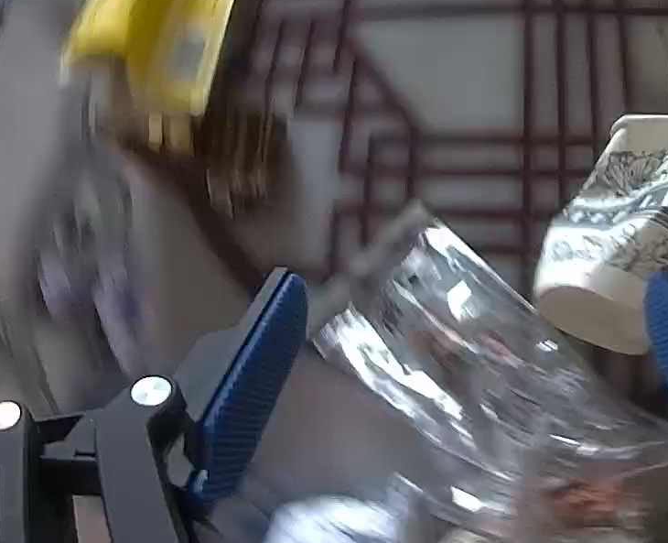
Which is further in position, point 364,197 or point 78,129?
point 78,129

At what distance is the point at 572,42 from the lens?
21.2cm

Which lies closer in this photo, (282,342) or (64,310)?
(282,342)

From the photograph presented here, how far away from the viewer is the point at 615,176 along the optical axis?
0.597 feet

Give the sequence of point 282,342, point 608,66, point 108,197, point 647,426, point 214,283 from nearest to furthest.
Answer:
point 282,342
point 647,426
point 608,66
point 214,283
point 108,197

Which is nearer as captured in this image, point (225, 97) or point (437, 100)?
point (437, 100)

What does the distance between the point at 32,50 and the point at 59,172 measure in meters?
0.107

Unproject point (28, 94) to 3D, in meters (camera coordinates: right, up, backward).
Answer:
(-0.207, 0.097, -0.320)

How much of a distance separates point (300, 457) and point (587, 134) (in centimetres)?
17.8

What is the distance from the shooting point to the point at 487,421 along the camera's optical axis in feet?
0.670

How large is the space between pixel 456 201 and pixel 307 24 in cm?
11.7

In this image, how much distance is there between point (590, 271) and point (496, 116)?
9.1 centimetres

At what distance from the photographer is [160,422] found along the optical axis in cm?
8.3

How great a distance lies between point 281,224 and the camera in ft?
0.798

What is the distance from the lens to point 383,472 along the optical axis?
215 mm

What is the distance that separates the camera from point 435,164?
0.736 feet

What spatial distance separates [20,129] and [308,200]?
21.5cm

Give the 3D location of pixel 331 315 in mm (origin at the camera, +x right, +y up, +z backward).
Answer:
(-1, -18, -230)

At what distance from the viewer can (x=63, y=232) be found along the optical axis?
0.288m

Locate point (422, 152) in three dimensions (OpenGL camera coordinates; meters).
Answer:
(0.036, 0.049, -0.227)

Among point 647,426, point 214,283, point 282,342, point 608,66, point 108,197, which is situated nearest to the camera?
point 282,342

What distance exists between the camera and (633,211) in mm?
161

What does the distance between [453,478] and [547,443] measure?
38 millimetres
